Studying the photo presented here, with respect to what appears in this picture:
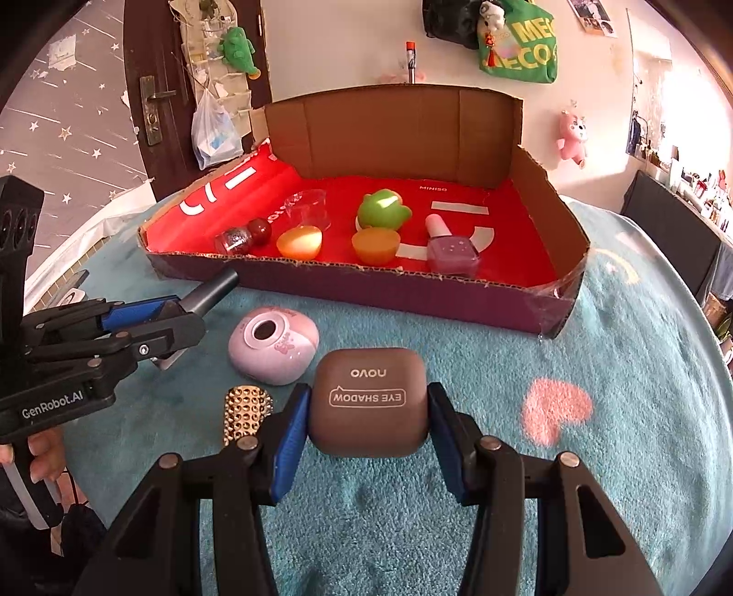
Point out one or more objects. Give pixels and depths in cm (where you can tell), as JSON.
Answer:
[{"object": "rounded brown eye-shadow case", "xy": [369, 401], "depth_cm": 10.4}, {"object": "gold studded tube", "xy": [245, 413], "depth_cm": 11.2}, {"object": "pink rounded compact", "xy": [274, 351], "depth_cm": 13.8}, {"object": "green bag", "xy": [518, 51]}]

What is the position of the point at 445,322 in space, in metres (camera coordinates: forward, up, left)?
(0.171, -0.003, -0.049)

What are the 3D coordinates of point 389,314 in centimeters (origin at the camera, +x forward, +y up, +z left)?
(18.0, 0.3, -1.4)

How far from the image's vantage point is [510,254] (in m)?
0.21

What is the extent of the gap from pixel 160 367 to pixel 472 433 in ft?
0.51

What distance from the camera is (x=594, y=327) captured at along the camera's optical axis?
0.511 ft

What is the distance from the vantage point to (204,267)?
0.20 m

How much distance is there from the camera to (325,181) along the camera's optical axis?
37.0 cm

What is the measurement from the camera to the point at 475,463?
0.07m

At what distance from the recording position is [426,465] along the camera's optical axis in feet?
0.37

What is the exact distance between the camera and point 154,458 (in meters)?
0.11

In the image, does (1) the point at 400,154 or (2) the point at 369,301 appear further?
(1) the point at 400,154

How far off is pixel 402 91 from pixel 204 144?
2.654 feet

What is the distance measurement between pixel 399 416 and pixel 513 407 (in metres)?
0.07

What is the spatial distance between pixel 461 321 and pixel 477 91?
0.29m

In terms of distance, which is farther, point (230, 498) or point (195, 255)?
point (195, 255)

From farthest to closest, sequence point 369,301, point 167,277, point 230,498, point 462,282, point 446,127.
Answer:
point 446,127
point 167,277
point 369,301
point 462,282
point 230,498

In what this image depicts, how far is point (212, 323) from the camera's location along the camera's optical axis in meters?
0.18
